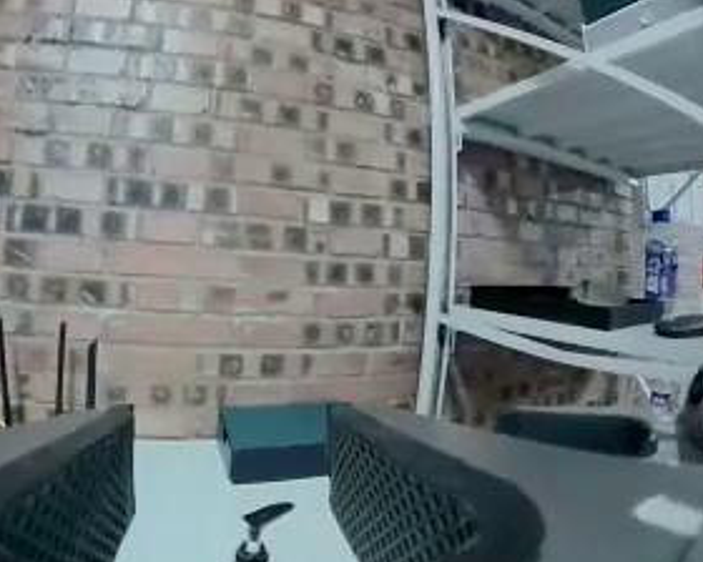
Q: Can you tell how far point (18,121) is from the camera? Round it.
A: About 44 cm
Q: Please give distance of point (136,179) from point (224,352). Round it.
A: About 35 cm
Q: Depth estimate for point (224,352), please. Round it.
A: About 66 cm
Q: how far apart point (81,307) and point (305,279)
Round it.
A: About 41 cm
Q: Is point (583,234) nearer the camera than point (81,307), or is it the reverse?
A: Point (81,307)
